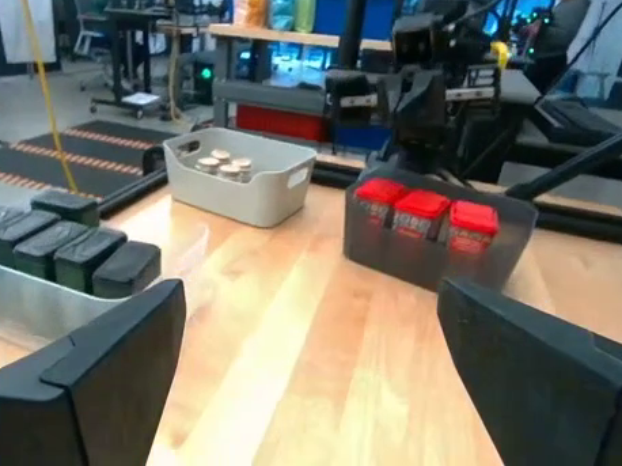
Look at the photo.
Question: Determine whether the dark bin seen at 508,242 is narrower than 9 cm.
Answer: no

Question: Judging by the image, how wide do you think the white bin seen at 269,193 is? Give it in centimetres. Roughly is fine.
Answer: 20 cm

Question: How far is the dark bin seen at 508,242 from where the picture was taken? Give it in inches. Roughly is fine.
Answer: 18 in

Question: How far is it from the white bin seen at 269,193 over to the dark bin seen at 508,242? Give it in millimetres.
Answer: 275 mm

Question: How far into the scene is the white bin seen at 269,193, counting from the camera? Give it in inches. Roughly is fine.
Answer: 22 in

